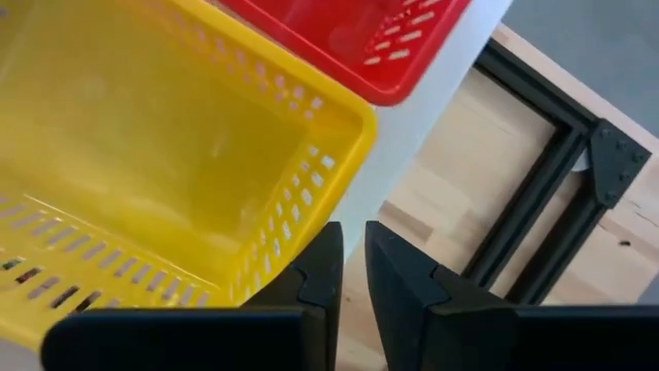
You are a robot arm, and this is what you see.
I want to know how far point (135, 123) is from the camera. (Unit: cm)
20.8 centimetres
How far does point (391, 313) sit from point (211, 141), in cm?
17.0 centimetres
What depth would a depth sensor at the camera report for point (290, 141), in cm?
21.2 centimetres
